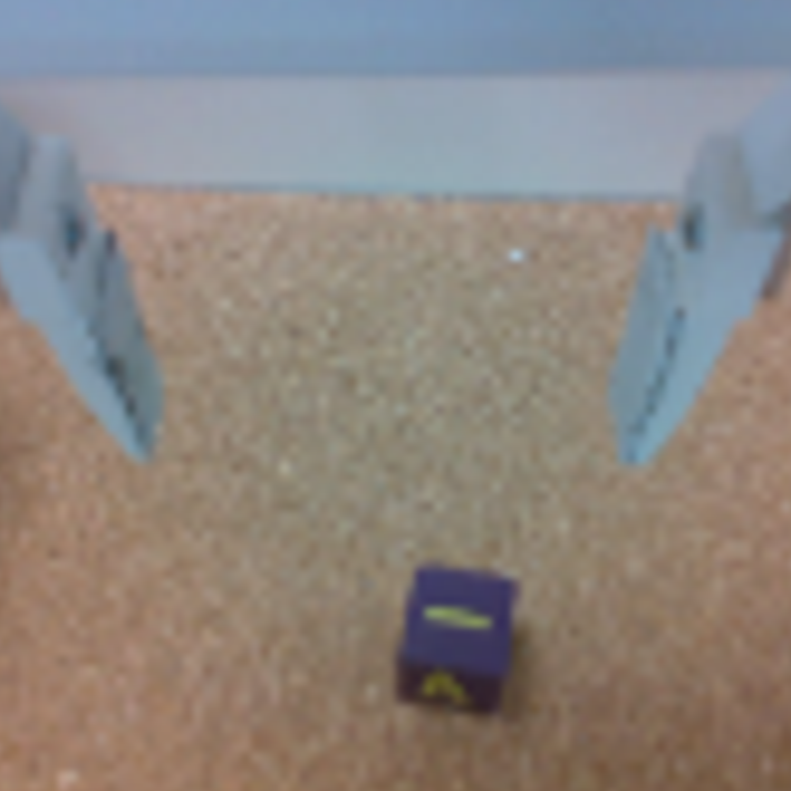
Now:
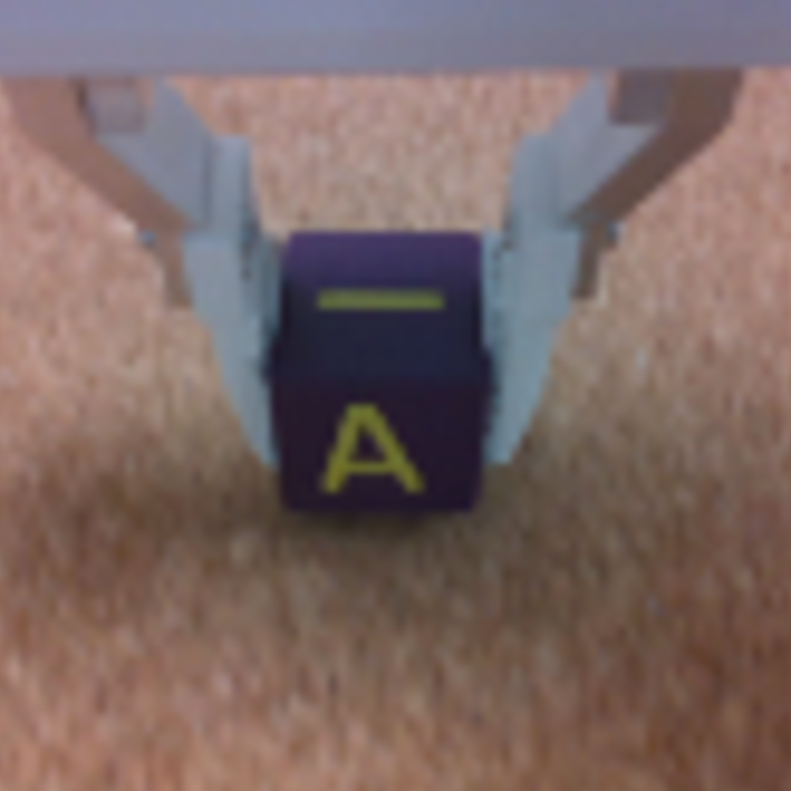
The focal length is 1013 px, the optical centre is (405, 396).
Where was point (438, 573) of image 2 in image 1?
[471, 723]
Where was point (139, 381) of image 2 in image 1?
[303, 588]
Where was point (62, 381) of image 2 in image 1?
[260, 587]
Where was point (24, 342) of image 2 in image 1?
[234, 557]
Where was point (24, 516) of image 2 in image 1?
[250, 677]
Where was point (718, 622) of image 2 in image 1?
[613, 758]
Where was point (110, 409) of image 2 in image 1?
[289, 608]
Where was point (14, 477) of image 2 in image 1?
[241, 652]
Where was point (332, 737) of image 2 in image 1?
out of view
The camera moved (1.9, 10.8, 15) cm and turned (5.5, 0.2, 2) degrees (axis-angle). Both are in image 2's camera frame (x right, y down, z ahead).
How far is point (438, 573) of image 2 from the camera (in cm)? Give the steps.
Same point in image 1: (471, 723)
Lens distortion: small
Corrected for the turn = (471, 723) rotated by (-5.5, -0.2, -2) degrees = (483, 831)
Disparity in y = 831 - 573 = 258 px
Pixels from centre = 831 - 396 = 435 px
Depth = (focal length * move down - pixels from centre * move ahead) / disparity = (1013 * 10.8 - 435 * 15) / 258 = (10940.4 - 6525) / 258 = 4415.4 / 258 = 17.1 cm
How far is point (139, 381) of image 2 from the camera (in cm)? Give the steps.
Same point in image 1: (303, 588)
Lens distortion: small
Corrected for the turn = (303, 588) rotated by (-5.5, -0.2, -2) degrees = (306, 695)
Disparity in y = 695 - 381 = 314 px
Pixels from centre = 695 - 396 = 299 px
Depth = (focal length * move down - pixels from centre * move ahead) / disparity = (1013 * 10.8 - 299 * 15) / 314 = (10940.4 - 4485) / 314 = 6455.4 / 314 = 20.6 cm
